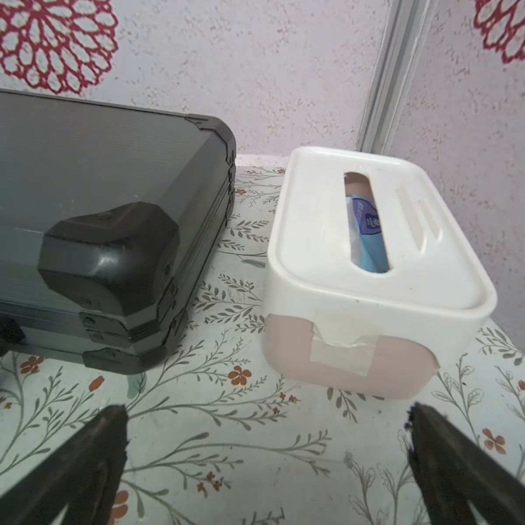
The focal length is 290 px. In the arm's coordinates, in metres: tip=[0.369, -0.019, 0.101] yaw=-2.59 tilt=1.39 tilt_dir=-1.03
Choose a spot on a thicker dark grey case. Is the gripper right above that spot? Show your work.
Thicker dark grey case: at (41, 210)
Where the gripper would land: (260, 515)
Error right in the picture ≈ -0.125 m
Error up in the picture ≈ 0.093 m
Picture right, in the arm's axes = (cos(yaw), sin(yaw)) = (cos(-2.59), sin(-2.59)) = (-0.852, -0.524)
Picture up, in the arm's axes = (-sin(yaw), cos(yaw)) = (0.524, -0.852)
Move = error right × picture right + error up × picture up = -0.125 × (-0.852, -0.524) + 0.093 × (0.524, -0.852) = (0.155, -0.014) m
Goal = tip + move = (0.369, -0.019) + (0.155, -0.014) = (0.524, -0.033) m
Distance to move = √(0.155² + (-0.014)²) = 0.156 m
Lined up (within 0.02 m)? 0.156 ≥ 0.02, so no
